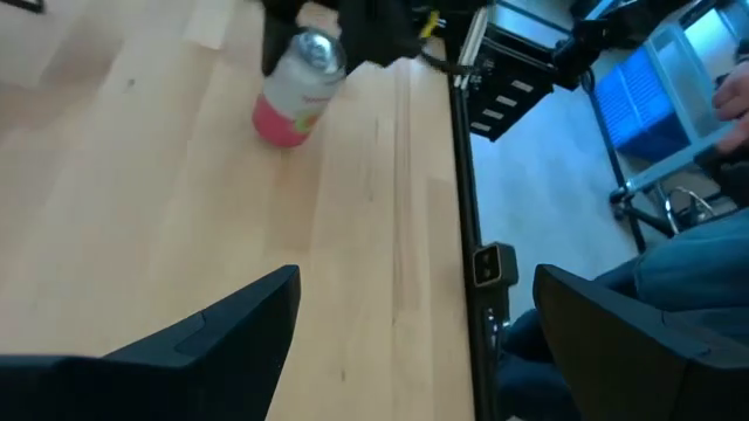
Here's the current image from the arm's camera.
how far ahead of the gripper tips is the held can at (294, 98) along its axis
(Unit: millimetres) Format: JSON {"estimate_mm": 273}
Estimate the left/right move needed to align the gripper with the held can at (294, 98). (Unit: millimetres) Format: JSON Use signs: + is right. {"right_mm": -89}
